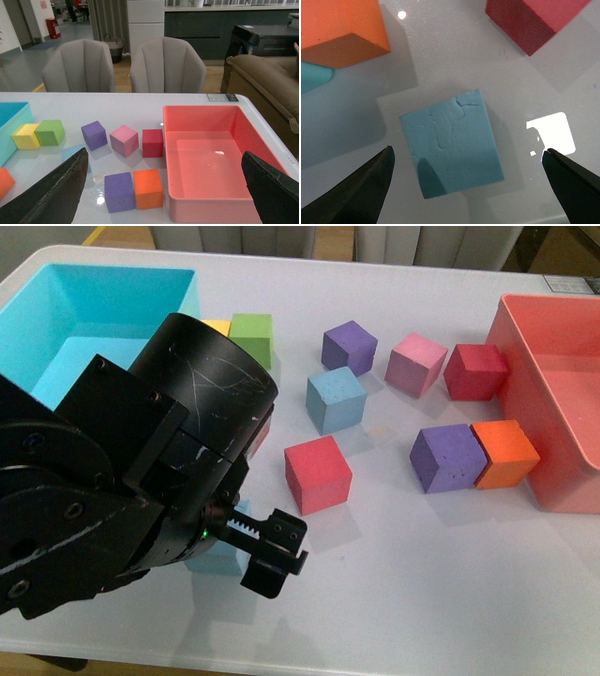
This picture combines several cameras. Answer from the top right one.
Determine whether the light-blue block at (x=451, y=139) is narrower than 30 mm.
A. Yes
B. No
B.
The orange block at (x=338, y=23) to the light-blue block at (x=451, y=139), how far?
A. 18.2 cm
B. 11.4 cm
B.
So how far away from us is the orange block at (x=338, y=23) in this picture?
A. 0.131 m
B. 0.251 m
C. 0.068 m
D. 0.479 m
A.
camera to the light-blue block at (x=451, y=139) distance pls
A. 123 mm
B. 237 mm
A.
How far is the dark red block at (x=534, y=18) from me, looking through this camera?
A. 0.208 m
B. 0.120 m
B.
